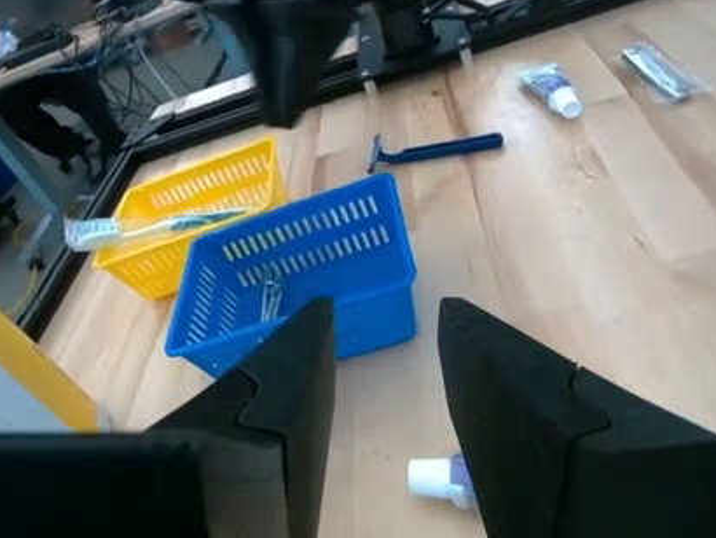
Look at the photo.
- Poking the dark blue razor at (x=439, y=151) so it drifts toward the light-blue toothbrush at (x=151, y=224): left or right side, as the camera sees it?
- right
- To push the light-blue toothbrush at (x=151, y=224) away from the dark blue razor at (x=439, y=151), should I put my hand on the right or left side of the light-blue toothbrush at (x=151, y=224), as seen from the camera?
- right
